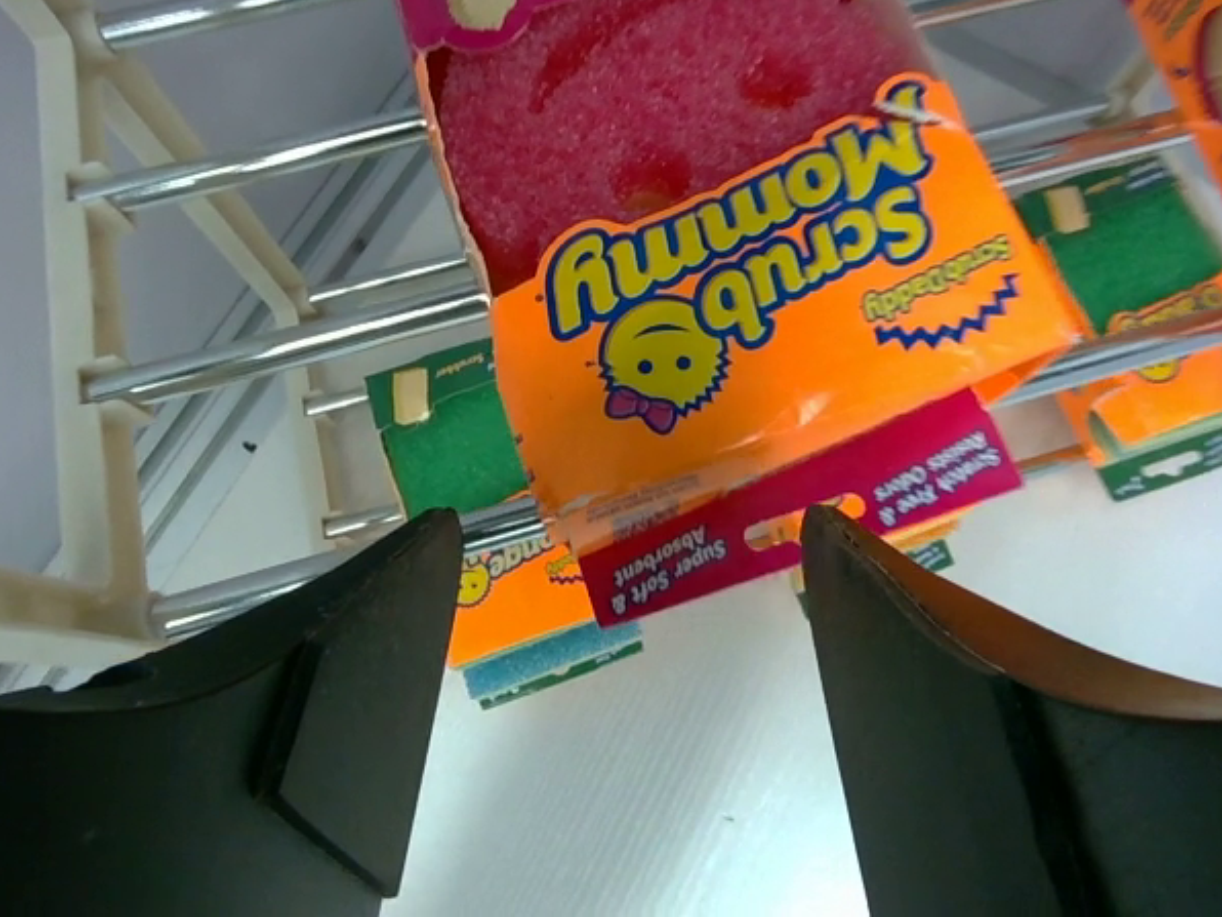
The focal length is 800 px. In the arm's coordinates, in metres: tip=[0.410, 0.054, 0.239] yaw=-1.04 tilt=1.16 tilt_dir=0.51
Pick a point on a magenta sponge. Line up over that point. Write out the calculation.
Magenta sponge: at (642, 91)
Where the gripper would land: (627, 533)
Offset right in the image ≈ 0.003 m
Offset up in the image ≈ 0.091 m
Image right, in the arm's axes = (cos(yaw), sin(yaw)) = (cos(-1.04), sin(-1.04)) = (0.506, -0.862)
Image up, in the arm's axes = (-sin(yaw), cos(yaw)) = (0.862, 0.506)
Move = offset right × image right + offset up × image up = 0.003 × (0.506, -0.862) + 0.091 × (0.862, 0.506) = (0.080, 0.043) m
Goal = tip + move = (0.410, 0.054) + (0.080, 0.043) = (0.490, 0.097) m
Length of the move = √(0.080² + 0.043²) = 0.091 m
Lined up to begin with (within 0.02 m)? 0.091 ≥ 0.02, so no
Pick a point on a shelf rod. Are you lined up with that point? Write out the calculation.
Shelf rod: at (251, 3)
Where the gripper would land: (627, 533)
Offset right in the image ≈ -0.107 m
Offset up in the image ≈ 0.157 m
Image right, in the arm's axes = (cos(yaw), sin(yaw)) = (cos(-1.04), sin(-1.04)) = (0.506, -0.862)
Image up, in the arm's axes = (-sin(yaw), cos(yaw)) = (0.862, 0.506)
Move = offset right × image right + offset up × image up = -0.107 × (0.506, -0.862) + 0.157 × (0.862, 0.506) = (0.081, 0.172) m
Goal = tip + move = (0.410, 0.054) + (0.081, 0.172) = (0.491, 0.226) m
Length of the move = √(0.081² + 0.172²) = 0.190 m
Lined up (within 0.02 m)? 0.190 ≥ 0.02, so no
